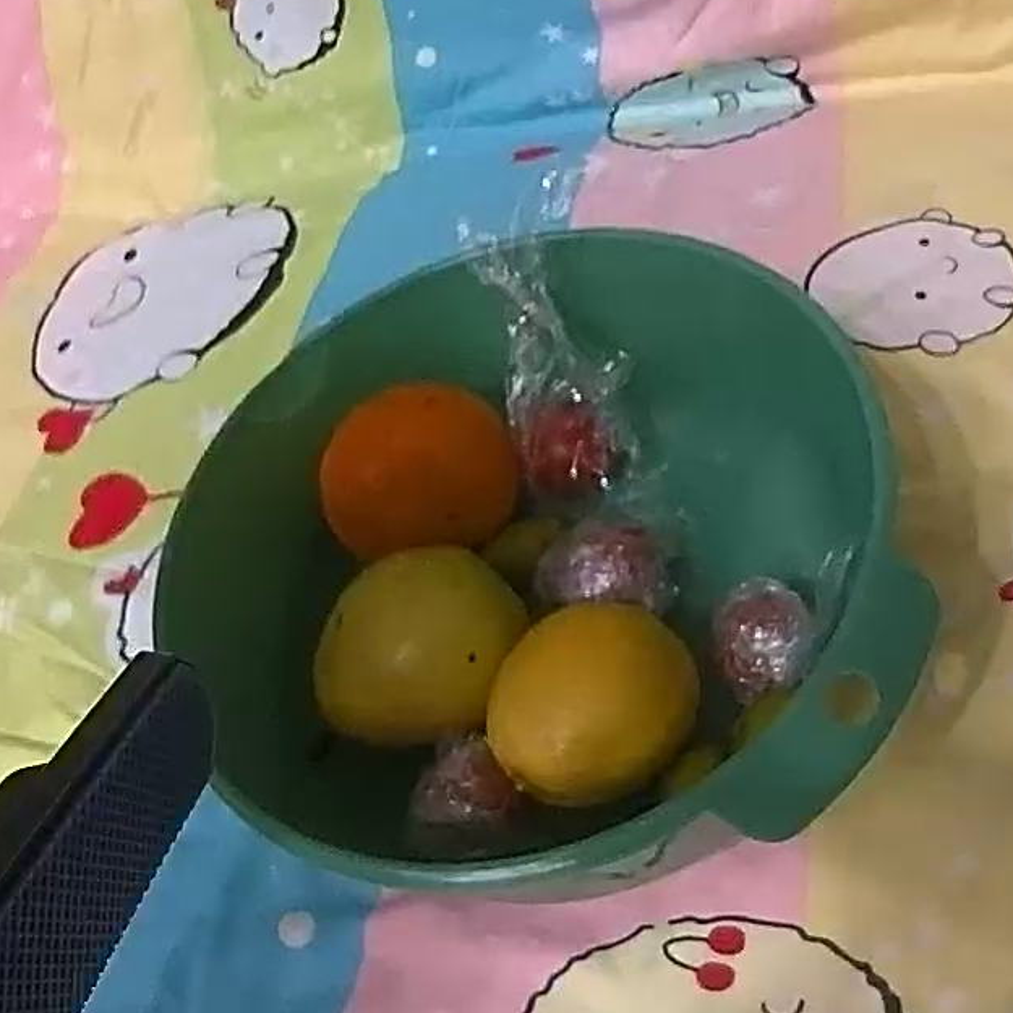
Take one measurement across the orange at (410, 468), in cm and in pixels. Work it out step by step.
Actual span ≈ 6.3 cm
Edge pixels: (319, 480), (515, 456)
Span in pixels = √((515 − 319)² + (480 − 456)²) = 197 px
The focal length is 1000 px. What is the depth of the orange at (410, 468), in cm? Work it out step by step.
Depth = focal length × actual span / span in pixels = 1000 × 6.3 / 197 = 32.0 cm
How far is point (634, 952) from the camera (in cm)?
23.1
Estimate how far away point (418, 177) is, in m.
0.51
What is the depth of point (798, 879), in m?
0.24
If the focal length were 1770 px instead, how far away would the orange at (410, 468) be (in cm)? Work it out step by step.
Depth = focal length × actual span / span in pixels = 1770 × 6.3 / 197 = 56.6 cm
